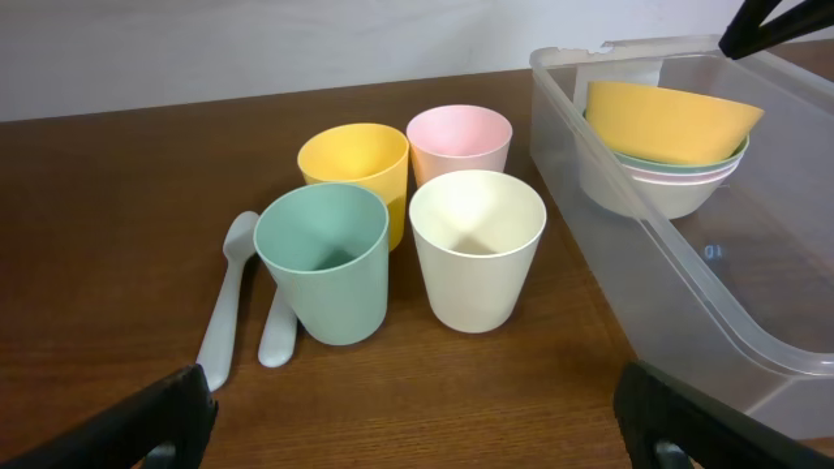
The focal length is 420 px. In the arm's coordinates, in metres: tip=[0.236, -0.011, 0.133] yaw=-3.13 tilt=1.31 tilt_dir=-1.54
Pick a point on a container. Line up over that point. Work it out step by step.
Container: pixel (736, 321)
Spot straight below the gripper: below the image
Offset right in the image ≈ 0.124 m
Offset up in the image ≈ 0.054 m
Image right, in the arm's axes = (cos(yaw), sin(yaw)) = (cos(-3.13), sin(-3.13)) = (-1.000, -0.012)
Image up, in the arm's axes = (-sin(yaw), cos(yaw)) = (0.012, -1.000)
Move = offset right · image right + offset up · image up = 0.124 · (-1.000, -0.012) + 0.054 · (0.012, -1.000) = (-0.123, -0.055) m
New position = tip + move = (0.236, -0.011) + (-0.123, -0.055) = (0.113, -0.066) m
Length of the move = √((-0.123)² + (-0.055)²) = 0.135 m
Lined up already (within 0.02 m)? 0.135 ≥ 0.02, so no
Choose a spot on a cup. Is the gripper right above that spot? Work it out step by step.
Cup: pixel (476, 213)
Spot straight below the gripper: below the image
Offset right in the image ≈ 0.033 m
Offset up in the image ≈ 0.170 m
Image right, in the arm's axes = (cos(yaw), sin(yaw)) = (cos(-3.13), sin(-3.13)) = (-1.000, -0.012)
Image up, in the arm's axes = (-sin(yaw), cos(yaw)) = (0.012, -1.000)
Move = offset right · image right + offset up · image up = 0.033 · (-1.000, -0.012) + 0.170 · (0.012, -1.000) = (-0.031, -0.170) m
New position = tip + move = (0.236, -0.011) + (-0.031, -0.170) = (0.205, -0.181) m
Length of the move = √((-0.031)² + (-0.170)²) = 0.173 m
Lined up (within 0.02 m)? 0.173 ≥ 0.02, so no
